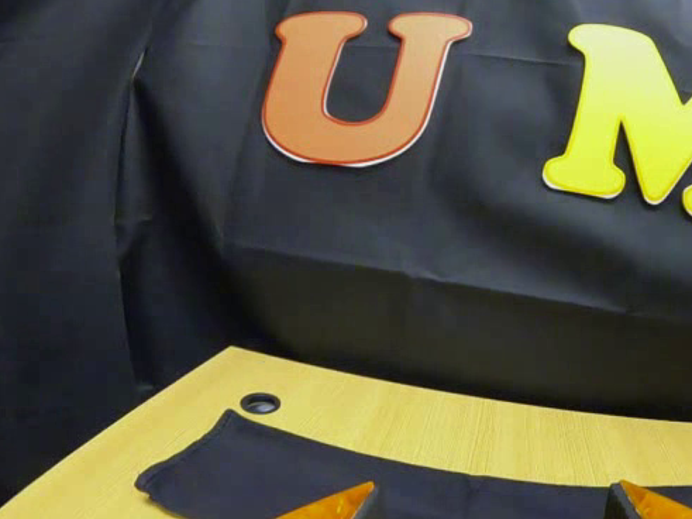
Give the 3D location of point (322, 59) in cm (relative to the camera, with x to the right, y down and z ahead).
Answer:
(-6.0, -32.7, 61.0)

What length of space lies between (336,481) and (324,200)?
1.325ft

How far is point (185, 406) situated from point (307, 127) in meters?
0.444

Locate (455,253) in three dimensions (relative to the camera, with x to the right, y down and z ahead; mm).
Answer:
(143, -10, 578)

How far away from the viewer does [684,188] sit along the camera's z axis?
0.468m

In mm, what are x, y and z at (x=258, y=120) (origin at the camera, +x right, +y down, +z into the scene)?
(-145, -234, 652)

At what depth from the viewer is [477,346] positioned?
58.8 centimetres

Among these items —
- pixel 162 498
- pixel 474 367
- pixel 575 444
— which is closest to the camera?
pixel 162 498

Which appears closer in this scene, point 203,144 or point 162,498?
point 162,498

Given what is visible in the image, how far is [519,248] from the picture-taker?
0.550 metres

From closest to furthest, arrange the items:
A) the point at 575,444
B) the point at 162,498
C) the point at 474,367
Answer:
1. the point at 162,498
2. the point at 575,444
3. the point at 474,367

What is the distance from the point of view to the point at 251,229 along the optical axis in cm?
66.8

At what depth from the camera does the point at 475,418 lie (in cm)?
52.8

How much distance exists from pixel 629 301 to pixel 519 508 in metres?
0.348

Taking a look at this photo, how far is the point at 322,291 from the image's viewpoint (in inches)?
25.39

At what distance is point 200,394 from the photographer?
0.566 metres

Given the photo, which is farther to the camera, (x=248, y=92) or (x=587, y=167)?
(x=248, y=92)

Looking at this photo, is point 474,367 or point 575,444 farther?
point 474,367

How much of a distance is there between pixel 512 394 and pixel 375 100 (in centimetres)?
50.9

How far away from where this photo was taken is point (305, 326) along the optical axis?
2.188ft

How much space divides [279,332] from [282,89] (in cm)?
40.6

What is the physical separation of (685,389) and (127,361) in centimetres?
94.1

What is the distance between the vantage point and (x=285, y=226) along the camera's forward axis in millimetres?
650
